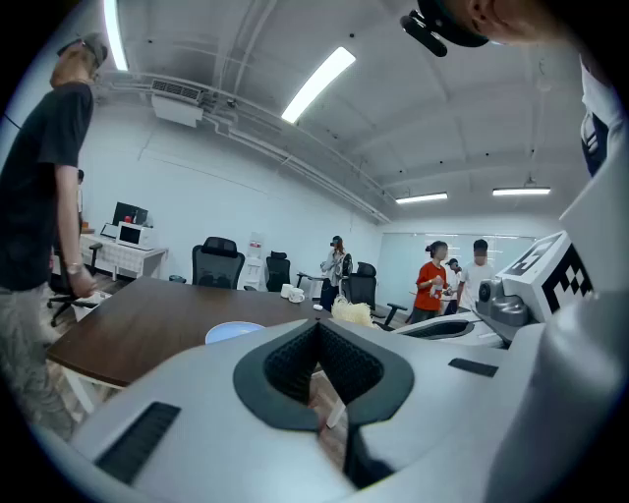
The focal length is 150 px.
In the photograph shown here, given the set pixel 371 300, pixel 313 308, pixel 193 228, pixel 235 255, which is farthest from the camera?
pixel 193 228

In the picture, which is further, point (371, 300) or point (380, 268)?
point (380, 268)

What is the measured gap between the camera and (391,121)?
8.122ft

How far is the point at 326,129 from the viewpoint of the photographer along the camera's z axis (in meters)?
3.206

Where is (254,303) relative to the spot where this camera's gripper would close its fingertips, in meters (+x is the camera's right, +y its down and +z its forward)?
(-0.397, 0.288, 0.758)

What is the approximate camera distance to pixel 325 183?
3.856m

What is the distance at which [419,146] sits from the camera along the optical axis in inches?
114.14

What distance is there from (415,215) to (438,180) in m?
1.691

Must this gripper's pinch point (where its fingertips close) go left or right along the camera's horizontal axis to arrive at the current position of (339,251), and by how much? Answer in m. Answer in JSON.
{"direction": "right", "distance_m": 0.469}

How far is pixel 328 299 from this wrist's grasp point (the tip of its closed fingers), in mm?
3007

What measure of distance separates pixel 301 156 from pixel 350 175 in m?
1.924

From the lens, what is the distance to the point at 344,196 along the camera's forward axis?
4.464 m

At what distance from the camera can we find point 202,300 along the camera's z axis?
2.218ft

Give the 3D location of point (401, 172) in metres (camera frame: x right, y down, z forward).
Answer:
(2.761, -2.482, 4.148)

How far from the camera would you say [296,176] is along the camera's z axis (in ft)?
12.600

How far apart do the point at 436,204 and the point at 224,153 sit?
6.672 m

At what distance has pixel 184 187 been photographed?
219.6 cm

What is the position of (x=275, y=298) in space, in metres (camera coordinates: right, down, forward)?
(-0.306, 0.374, 1.077)

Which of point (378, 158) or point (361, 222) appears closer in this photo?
point (378, 158)

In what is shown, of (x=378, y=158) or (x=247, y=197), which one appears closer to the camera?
(x=247, y=197)

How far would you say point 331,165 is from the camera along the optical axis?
4.178m

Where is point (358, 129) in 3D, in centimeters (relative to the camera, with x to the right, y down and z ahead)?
(102.2, -291.7, 298.8)

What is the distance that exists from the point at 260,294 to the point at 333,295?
214.5 cm

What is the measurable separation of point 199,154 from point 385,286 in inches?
256.32

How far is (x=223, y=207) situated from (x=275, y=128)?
2.034 metres

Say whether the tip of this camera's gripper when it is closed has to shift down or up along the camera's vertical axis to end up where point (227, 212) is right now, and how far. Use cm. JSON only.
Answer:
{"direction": "up", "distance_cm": 79.8}

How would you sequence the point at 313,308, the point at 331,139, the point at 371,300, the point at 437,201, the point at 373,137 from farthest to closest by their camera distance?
the point at 437,201 > the point at 331,139 > the point at 373,137 > the point at 371,300 > the point at 313,308
